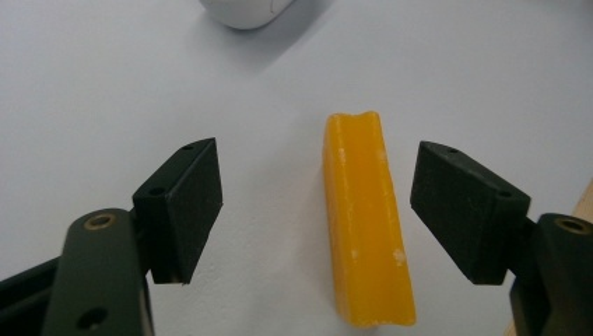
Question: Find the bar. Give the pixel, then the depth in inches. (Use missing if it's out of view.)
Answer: column 364, row 226, 5.7 in

